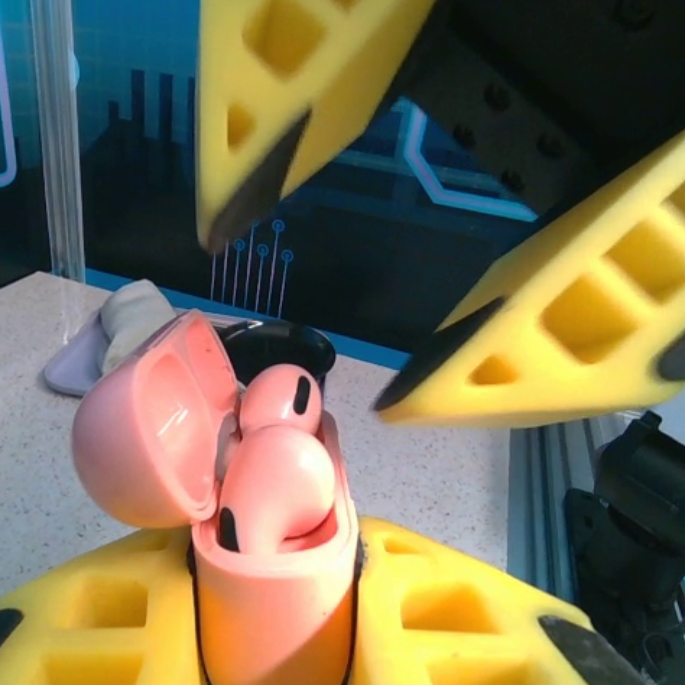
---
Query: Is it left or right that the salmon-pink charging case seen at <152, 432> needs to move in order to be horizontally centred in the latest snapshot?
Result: right
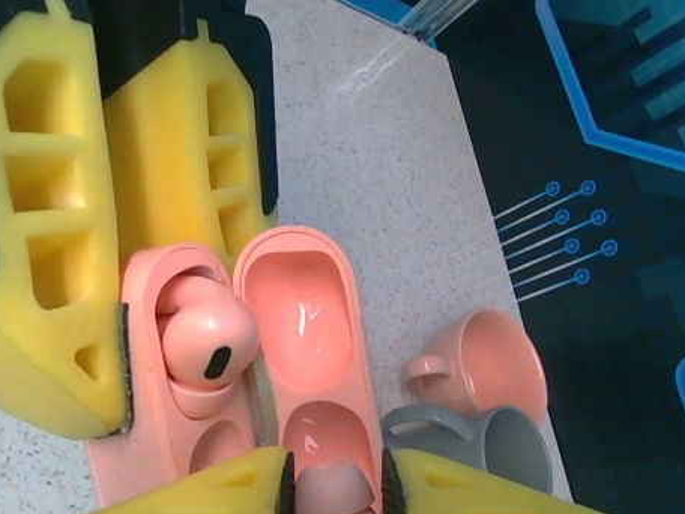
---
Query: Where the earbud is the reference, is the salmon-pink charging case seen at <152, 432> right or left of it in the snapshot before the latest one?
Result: left
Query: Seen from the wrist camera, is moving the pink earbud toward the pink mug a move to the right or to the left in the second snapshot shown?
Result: right
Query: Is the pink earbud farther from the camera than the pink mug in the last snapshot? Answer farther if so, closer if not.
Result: closer
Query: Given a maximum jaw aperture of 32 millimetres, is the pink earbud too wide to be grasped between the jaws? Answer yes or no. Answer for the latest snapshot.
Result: no
